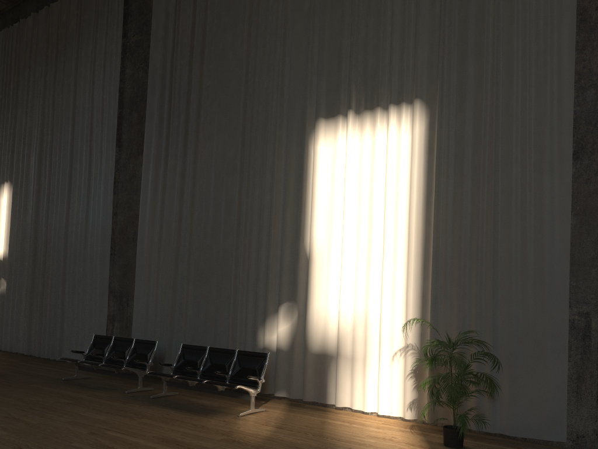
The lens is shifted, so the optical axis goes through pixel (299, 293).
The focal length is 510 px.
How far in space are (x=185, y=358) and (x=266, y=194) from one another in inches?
118

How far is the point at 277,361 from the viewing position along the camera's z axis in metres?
8.15

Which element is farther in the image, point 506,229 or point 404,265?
point 404,265

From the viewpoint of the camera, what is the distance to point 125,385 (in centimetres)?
903

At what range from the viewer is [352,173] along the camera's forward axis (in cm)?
761

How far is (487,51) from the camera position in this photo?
21.6 feet

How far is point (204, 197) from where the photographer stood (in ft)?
30.5

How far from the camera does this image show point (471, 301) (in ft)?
21.5

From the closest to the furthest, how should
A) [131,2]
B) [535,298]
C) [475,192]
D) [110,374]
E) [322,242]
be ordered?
1. [535,298]
2. [475,192]
3. [322,242]
4. [110,374]
5. [131,2]

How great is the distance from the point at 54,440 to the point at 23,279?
28.7 feet

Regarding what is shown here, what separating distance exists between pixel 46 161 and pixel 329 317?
881 cm

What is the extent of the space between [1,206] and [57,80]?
12.1 ft

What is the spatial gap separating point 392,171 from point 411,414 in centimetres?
336

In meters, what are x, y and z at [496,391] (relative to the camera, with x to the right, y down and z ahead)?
(2.43, 1.20, 6.34)

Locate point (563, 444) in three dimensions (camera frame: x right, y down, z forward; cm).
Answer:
(310, 176, 602)

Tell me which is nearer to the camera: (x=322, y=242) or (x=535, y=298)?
(x=535, y=298)

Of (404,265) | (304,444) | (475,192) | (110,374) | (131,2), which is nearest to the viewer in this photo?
(304,444)

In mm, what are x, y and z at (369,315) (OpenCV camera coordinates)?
(1007, 312, 7287)

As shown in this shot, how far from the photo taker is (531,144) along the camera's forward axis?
6.25 metres

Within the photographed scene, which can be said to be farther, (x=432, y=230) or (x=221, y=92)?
(x=221, y=92)

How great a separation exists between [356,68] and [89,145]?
6.63m

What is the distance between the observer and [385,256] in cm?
721

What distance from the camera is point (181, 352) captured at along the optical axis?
328 inches
